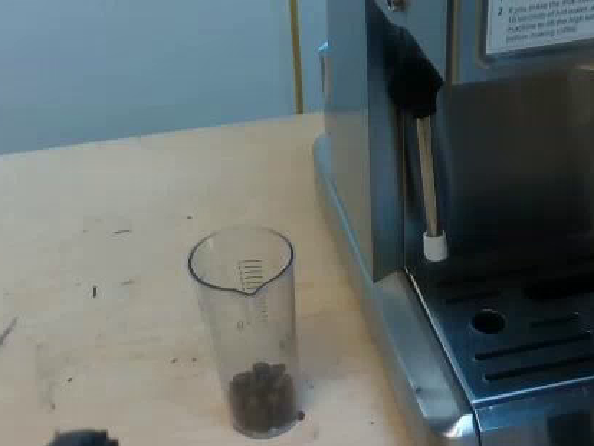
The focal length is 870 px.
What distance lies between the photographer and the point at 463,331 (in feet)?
1.484

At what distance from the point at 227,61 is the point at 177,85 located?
0.235 feet

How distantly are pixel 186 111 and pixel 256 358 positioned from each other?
77.9 cm

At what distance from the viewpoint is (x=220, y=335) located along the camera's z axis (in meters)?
0.433

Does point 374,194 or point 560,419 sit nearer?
point 560,419

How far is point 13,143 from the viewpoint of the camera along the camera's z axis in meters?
1.154

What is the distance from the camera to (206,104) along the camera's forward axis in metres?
1.178

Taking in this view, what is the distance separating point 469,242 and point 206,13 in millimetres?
704

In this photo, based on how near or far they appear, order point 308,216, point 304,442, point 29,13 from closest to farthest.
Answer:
point 304,442
point 308,216
point 29,13

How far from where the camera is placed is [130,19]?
1.100 metres

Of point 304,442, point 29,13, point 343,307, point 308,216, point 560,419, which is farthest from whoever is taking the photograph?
point 29,13

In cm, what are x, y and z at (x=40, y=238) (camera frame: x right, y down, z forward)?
(-18.4, 1.2, 65.2)

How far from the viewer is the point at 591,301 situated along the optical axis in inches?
18.33

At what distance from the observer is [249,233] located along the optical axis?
0.450 m

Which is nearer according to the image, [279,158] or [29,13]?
[279,158]

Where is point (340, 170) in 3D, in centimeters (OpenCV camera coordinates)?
(2.7, -3.3, 55.8)

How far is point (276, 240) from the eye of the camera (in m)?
0.443

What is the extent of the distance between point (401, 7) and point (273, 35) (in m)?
0.798

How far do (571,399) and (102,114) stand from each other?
86.5cm

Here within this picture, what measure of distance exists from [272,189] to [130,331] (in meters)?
0.179

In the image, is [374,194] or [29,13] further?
[29,13]

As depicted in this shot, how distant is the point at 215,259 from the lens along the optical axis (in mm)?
450

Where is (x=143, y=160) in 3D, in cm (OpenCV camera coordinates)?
(-12.5, -5.0, 73.5)
